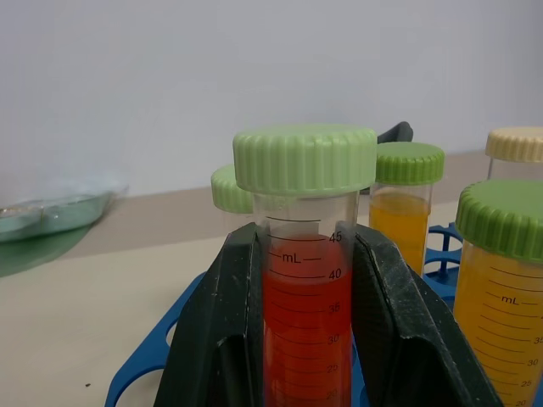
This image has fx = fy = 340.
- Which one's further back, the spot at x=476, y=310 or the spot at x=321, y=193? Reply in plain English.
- Seen from the camera, of the spot at x=476, y=310 and the spot at x=321, y=193 the further one is the spot at x=476, y=310.
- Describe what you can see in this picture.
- My black gripper is around a capped tube of red liquid, with more capped tubes, some holding orange-yellow liquid, and a blue rack on a pale table behind it.
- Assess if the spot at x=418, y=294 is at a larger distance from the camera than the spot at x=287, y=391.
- no
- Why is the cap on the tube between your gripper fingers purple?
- It isn't purple; it's light green.
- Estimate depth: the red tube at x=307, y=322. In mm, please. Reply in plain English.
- The red tube at x=307, y=322 has a depth from the camera of 84 mm.
